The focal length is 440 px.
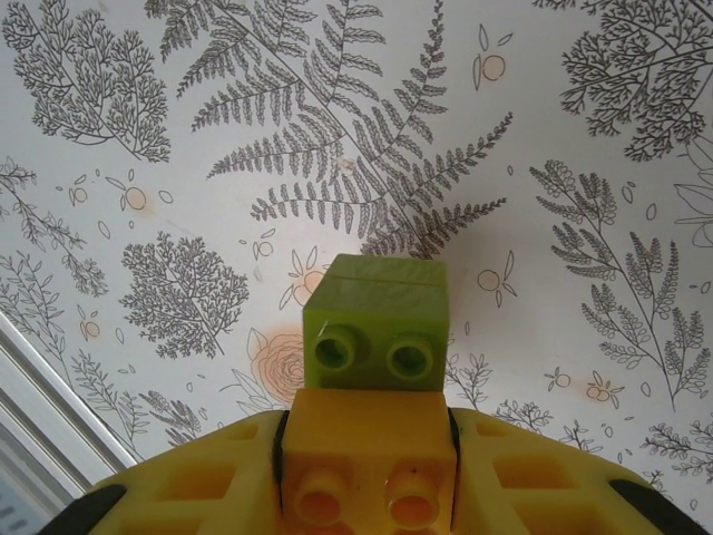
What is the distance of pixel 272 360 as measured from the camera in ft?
0.631

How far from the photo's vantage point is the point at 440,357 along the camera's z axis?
0.093m

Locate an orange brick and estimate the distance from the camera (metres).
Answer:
[368,451], 0.077 metres

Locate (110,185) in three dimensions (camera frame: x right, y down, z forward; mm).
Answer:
(-102, -33, 177)

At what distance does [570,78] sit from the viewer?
0.136 metres

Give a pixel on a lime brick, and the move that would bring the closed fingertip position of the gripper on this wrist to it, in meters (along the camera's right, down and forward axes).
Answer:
(379, 323), offset (0.003, -0.024, -0.002)

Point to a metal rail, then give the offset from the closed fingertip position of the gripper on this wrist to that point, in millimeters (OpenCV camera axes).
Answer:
(45,412), offset (-169, 42, 136)

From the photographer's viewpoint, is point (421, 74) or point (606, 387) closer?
point (421, 74)

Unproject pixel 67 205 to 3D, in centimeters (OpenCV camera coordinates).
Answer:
(-12.5, -2.6, 18.4)

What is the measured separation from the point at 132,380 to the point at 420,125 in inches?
7.05

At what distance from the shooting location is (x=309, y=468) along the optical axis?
7.8cm

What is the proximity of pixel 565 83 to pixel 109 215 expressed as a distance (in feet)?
0.592

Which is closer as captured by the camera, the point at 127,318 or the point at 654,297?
the point at 654,297

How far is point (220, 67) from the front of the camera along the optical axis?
0.504ft

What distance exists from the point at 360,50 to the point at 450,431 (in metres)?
0.122

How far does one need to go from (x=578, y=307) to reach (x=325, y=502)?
0.123 metres

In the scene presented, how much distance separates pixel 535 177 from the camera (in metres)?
0.148

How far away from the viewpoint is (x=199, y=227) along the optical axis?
0.176 m

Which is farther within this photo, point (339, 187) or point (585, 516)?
point (339, 187)

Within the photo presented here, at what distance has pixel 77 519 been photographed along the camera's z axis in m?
0.056
